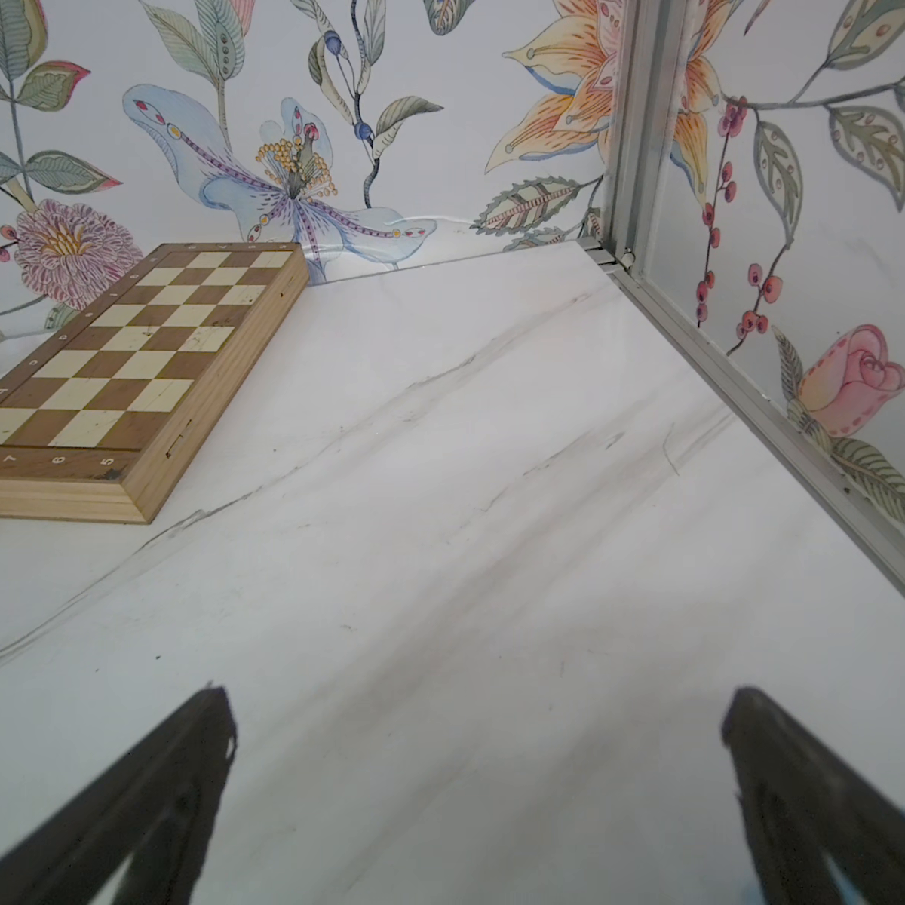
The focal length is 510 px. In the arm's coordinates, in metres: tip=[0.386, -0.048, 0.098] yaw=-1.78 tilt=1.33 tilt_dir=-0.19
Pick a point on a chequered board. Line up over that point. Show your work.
Chequered board: at (100, 397)
Spot straight below the gripper: (492, 854)
Offset right in the image ~ -0.204 m
Offset up in the image ~ 0.176 m
Image right, in the arm's axes = (cos(yaw), sin(yaw)) = (cos(-1.78), sin(-1.78)) = (-0.208, -0.978)
Image up, in the arm's axes = (-sin(yaw), cos(yaw)) = (0.978, -0.208)
Move = offset right * image right + offset up * image up = -0.204 * (-0.208, -0.978) + 0.176 * (0.978, -0.208) = (0.215, 0.163) m
Goal = tip + move = (0.386, -0.048) + (0.215, 0.163) = (0.601, 0.115) m
Length of the move = sqrt(0.215**2 + 0.163**2) = 0.270 m
Lined up to begin with (within 0.02 m)? 0.270 >= 0.02, so no
